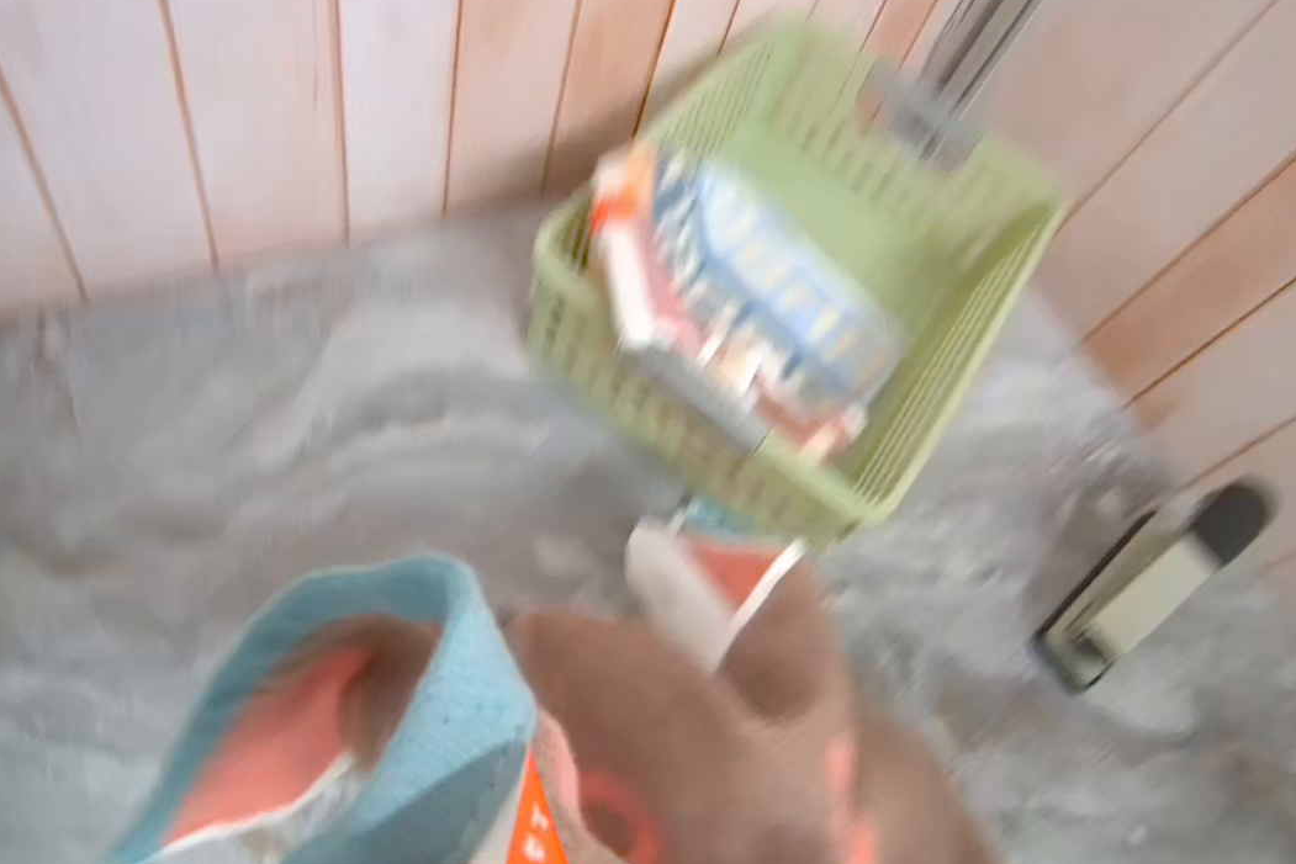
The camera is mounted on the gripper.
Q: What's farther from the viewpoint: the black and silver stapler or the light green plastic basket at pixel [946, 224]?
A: the light green plastic basket
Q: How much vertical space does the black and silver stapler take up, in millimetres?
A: 59 mm
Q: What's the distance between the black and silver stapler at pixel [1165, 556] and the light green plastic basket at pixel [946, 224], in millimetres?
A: 236 mm
